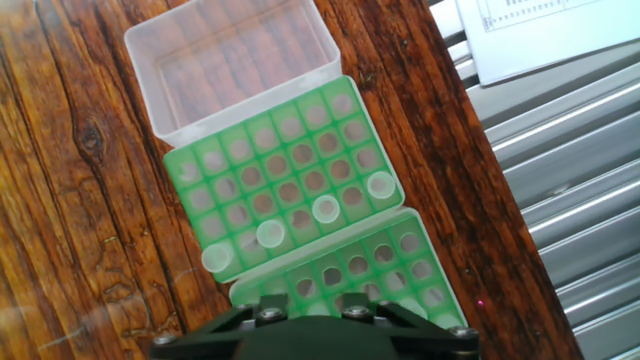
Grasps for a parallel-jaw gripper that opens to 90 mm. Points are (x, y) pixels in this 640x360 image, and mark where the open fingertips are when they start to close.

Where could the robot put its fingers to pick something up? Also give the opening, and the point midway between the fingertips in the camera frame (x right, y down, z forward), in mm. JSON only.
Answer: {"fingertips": [[372, 214], [387, 154]], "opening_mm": 36, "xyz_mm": [33, 5, 261]}

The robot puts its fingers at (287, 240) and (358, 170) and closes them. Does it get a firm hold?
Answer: No

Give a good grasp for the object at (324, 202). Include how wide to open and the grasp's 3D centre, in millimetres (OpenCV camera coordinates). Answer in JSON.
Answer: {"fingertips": [[293, 211], [357, 205]], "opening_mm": 37, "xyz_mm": [1, 19, 261]}

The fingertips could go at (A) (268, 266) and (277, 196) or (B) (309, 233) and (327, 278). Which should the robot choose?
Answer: A

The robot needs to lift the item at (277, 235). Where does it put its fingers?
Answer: [[248, 211], [297, 251]]

